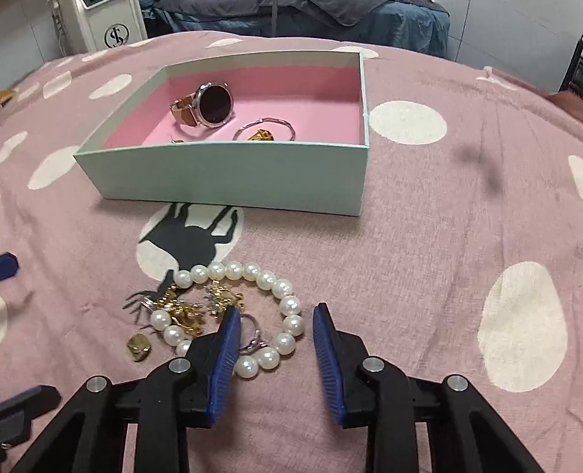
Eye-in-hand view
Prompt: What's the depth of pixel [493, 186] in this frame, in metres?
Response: 0.159

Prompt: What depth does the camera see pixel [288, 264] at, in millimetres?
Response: 145

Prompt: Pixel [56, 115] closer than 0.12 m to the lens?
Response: No.

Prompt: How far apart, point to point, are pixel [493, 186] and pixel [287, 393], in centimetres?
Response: 18.2

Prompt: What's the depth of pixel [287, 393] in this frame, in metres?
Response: 0.104

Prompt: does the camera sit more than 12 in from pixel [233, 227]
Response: No.

